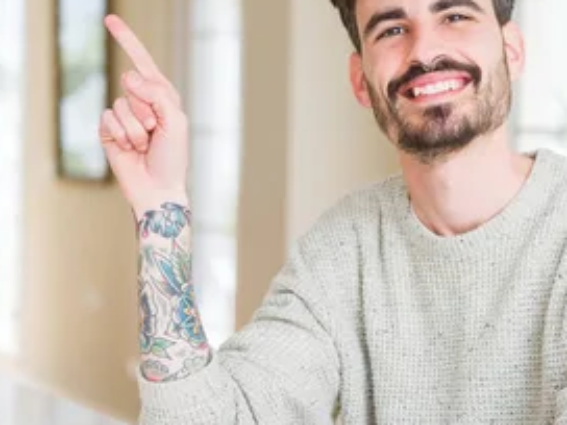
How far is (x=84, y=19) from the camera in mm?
6970

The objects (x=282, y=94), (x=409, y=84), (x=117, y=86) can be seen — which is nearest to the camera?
(x=409, y=84)

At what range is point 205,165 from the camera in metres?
5.99

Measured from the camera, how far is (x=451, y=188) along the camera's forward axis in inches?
69.5

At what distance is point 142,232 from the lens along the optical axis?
167 centimetres

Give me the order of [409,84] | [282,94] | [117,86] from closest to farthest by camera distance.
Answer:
[409,84] → [282,94] → [117,86]

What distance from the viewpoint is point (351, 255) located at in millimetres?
1866

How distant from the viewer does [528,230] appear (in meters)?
1.73

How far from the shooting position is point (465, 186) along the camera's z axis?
69.4 inches

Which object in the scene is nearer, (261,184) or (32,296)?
(261,184)

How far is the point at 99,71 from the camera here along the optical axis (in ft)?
22.4

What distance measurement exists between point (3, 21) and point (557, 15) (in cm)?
575

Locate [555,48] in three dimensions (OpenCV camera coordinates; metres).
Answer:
(0.69, -0.42, 3.76)

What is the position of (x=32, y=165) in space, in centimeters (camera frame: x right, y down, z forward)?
(-128, -24, 769)

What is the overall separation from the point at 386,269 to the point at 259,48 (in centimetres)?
275

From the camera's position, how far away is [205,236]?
6039 mm

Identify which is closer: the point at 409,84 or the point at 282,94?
the point at 409,84

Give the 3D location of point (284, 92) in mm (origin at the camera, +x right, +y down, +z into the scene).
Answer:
(4, -349, 4345)

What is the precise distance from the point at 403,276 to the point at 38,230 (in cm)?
601

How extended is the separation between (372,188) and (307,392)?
299 mm

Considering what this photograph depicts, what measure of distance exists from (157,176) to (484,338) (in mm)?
424

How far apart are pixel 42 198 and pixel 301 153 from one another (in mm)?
3517

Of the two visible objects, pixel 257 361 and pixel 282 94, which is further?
pixel 282 94
